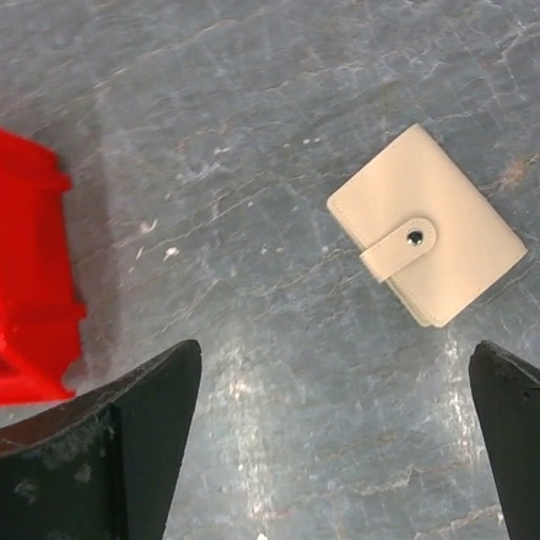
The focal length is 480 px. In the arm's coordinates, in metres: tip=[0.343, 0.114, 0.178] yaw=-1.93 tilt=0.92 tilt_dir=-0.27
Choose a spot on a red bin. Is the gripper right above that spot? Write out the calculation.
Red bin: pixel (16, 312)
Where the gripper would land: (365, 331)
Error right in the image: about -0.190 m
Error up in the image: about 0.013 m
Image right, in the arm's axes = (cos(yaw), sin(yaw)) = (cos(-1.93), sin(-1.93)) = (-0.352, -0.936)
Image up, in the arm's axes = (-sin(yaw), cos(yaw)) = (0.936, -0.352)
Move = error right * image right + error up * image up = -0.190 * (-0.352, -0.936) + 0.013 * (0.936, -0.352) = (0.079, 0.173) m
New position = tip + move = (0.343, 0.114) + (0.079, 0.173) = (0.422, 0.287) m
Distance to move = sqrt(0.079^2 + 0.173^2) = 0.190 m
Lined up (within 0.02 m)? 0.190 >= 0.02, so no
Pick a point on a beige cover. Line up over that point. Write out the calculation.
Beige cover: pixel (411, 189)
Where the gripper would land: (365, 331)
Error right in the image: about 0.030 m
Error up in the image: about 0.086 m
Image right, in the arm's axes = (cos(yaw), sin(yaw)) = (cos(-1.93), sin(-1.93)) = (-0.352, -0.936)
Image up, in the arm's axes = (-sin(yaw), cos(yaw)) = (0.936, -0.352)
Move = error right * image right + error up * image up = 0.030 * (-0.352, -0.936) + 0.086 * (0.936, -0.352) = (0.070, -0.058) m
New position = tip + move = (0.343, 0.114) + (0.070, -0.058) = (0.413, 0.056) m
Distance to move = sqrt(0.070^2 + (-0.058)^2) = 0.091 m
Lined up before the move (within 0.02 m)? 0.091 >= 0.02, so no
